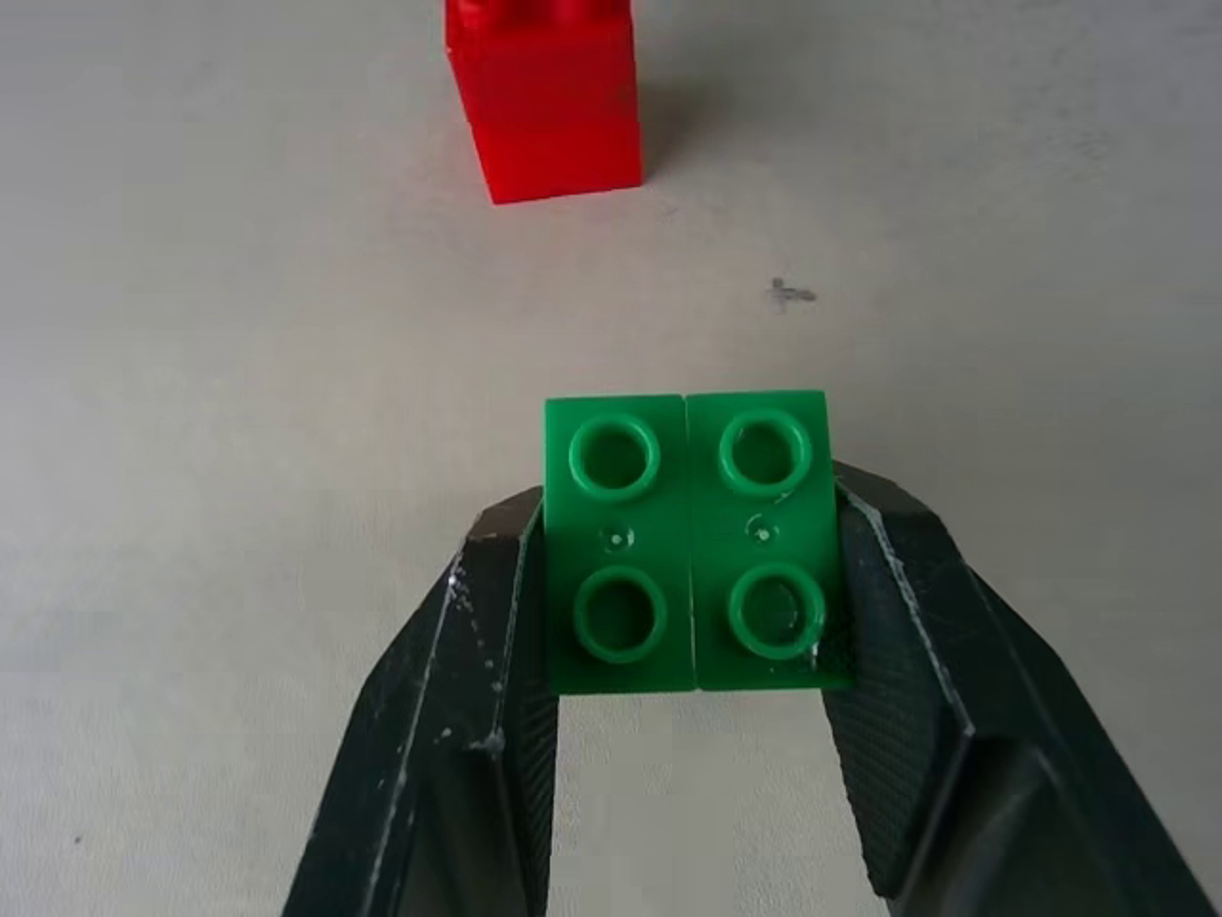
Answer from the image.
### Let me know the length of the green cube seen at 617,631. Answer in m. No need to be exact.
About 0.03 meters, I think.

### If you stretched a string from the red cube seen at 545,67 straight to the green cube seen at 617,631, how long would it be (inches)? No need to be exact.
Straight line: 4 inches.

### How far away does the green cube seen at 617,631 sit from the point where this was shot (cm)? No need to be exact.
I'd say 8 centimeters.

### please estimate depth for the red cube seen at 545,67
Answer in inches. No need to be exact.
Roughly 5 inches.

